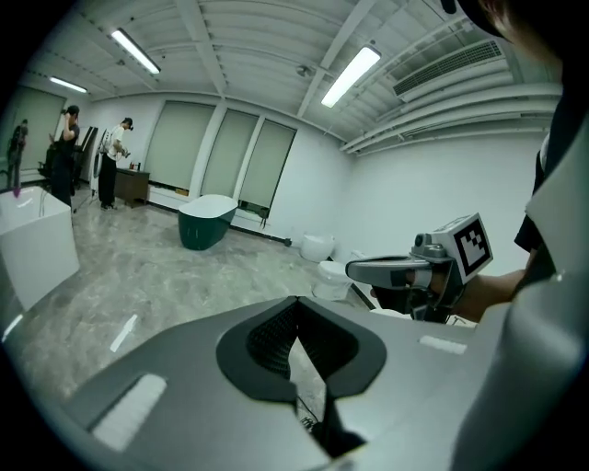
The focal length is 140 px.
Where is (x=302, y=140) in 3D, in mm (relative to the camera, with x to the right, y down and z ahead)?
(151, -1979, 2691)

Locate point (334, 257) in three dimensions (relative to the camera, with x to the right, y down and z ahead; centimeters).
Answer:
(84.7, 54.9, 292.1)

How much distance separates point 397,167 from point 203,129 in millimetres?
3837

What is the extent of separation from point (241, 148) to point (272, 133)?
0.747 m

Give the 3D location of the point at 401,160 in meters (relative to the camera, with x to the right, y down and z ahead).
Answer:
(1.632, -1.096, 1.693)

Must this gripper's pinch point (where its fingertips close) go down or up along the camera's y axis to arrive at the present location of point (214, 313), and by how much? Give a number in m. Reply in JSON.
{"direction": "down", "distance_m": 0.618}

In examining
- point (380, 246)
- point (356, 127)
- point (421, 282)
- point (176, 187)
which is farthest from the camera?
point (176, 187)

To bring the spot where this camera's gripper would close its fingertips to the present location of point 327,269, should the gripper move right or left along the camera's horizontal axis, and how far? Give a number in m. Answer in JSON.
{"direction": "right", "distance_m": 0.346}

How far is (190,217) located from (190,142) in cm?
228.2

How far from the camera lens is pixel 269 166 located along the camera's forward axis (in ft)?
9.301

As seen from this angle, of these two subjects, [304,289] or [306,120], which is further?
[306,120]

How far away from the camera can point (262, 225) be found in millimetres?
3026

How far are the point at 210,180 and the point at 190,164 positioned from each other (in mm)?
633

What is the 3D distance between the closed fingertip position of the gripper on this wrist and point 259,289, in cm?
151.9

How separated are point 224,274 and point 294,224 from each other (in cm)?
198.8

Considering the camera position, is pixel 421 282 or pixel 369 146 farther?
pixel 369 146

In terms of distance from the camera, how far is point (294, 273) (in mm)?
2037

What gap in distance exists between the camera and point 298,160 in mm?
2795

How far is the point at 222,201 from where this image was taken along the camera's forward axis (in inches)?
96.34

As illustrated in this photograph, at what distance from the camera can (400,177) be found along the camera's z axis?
5.543ft

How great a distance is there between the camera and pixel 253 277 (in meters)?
1.616

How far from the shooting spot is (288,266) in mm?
2206

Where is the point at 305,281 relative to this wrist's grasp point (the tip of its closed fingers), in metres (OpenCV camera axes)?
(0.131, 0.664, 1.805)

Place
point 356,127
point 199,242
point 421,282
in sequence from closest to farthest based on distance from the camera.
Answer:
1. point 421,282
2. point 199,242
3. point 356,127

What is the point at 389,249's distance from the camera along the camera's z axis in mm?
1679

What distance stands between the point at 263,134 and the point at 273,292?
303.6 centimetres

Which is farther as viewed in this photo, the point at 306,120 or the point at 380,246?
the point at 306,120
